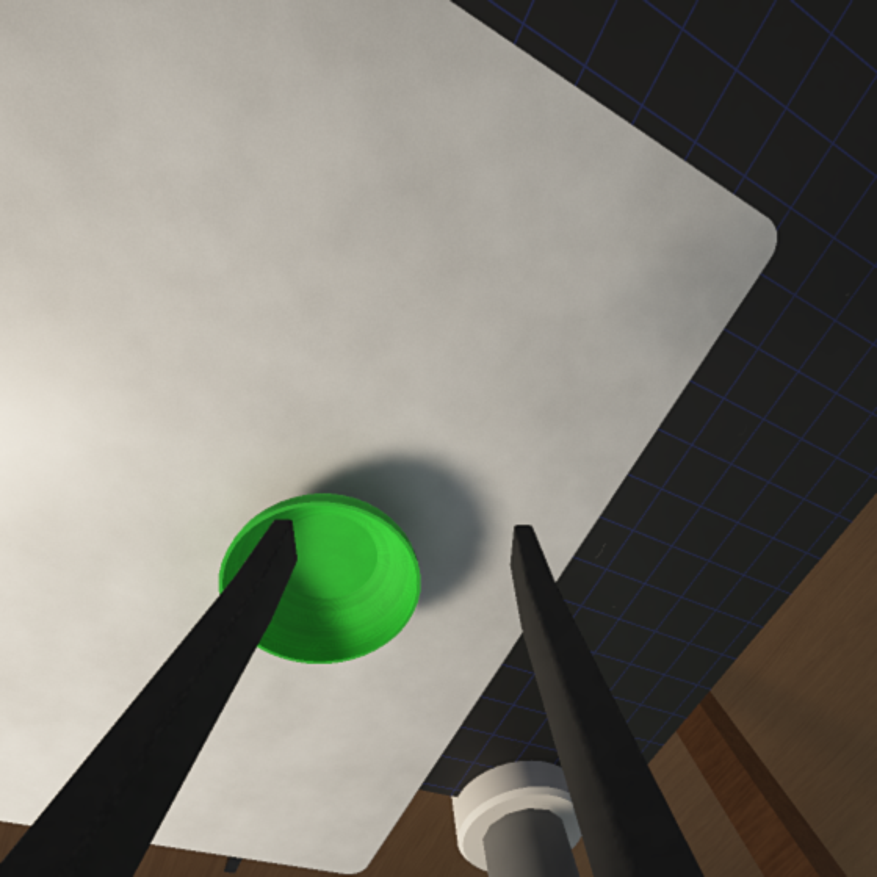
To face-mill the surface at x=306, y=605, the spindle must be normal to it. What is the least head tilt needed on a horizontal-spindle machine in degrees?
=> ~62 deg
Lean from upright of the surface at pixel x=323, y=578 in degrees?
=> ~90 deg
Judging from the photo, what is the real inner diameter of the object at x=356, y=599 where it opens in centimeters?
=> ~9 centimeters
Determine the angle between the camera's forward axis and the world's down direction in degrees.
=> ~23 deg
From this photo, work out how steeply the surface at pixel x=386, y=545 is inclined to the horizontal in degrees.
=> ~30 deg
